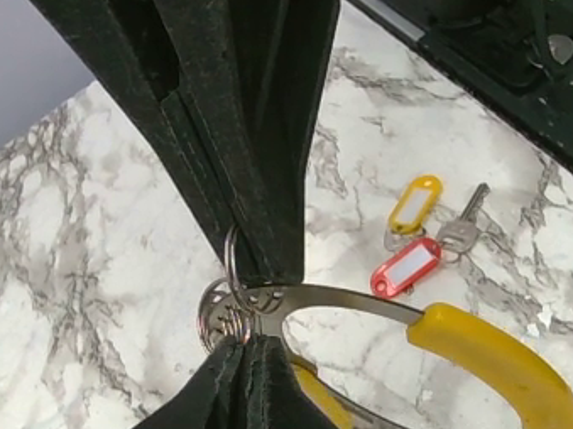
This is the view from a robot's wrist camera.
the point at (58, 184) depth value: 60.9 centimetres
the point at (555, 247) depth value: 38.0 centimetres
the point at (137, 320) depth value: 47.4 centimetres
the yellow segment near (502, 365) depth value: 16.2 centimetres
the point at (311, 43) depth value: 17.1 centimetres
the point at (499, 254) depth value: 39.2 centimetres
